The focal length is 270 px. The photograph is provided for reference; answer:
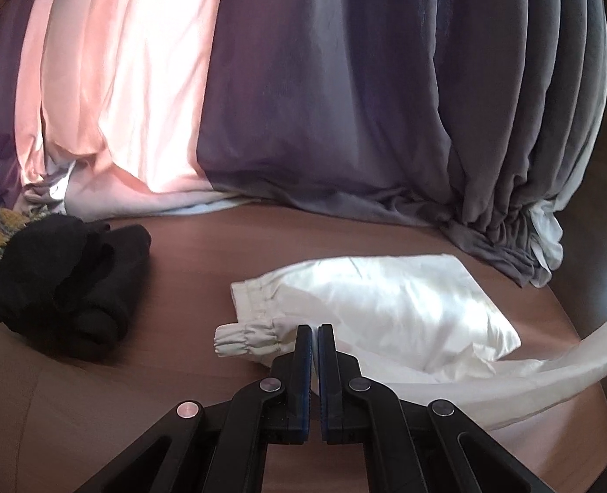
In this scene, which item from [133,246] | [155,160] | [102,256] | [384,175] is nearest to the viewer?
[102,256]

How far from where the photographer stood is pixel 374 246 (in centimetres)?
46.0

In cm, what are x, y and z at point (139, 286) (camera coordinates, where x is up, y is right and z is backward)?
(-5.2, -22.7, -32.0)

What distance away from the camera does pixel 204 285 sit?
353mm

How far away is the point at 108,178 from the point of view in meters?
0.437

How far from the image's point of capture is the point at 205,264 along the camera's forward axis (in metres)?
0.383

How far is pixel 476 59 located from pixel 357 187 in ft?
1.095

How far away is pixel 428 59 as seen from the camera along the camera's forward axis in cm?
27.4

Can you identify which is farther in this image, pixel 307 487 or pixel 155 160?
pixel 155 160

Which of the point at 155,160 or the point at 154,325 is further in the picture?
the point at 155,160

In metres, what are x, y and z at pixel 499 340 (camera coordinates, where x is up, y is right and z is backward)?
(-0.132, 0.281, -0.294)

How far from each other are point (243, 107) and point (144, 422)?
0.430 metres

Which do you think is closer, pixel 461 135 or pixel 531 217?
pixel 461 135

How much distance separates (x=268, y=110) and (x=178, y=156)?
0.637 feet

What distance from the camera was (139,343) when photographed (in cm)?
25.7

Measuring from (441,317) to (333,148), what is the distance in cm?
30.2

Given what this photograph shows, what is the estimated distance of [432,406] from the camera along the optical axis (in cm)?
6.3

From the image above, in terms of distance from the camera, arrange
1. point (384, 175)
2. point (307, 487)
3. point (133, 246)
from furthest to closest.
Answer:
point (384, 175)
point (133, 246)
point (307, 487)

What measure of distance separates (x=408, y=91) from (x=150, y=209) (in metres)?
0.490

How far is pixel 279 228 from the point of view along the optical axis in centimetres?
46.8

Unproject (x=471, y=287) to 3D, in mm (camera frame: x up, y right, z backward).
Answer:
(-65, 276, -376)

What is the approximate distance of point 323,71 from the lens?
1.014 feet

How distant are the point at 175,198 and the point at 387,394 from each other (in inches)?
19.63
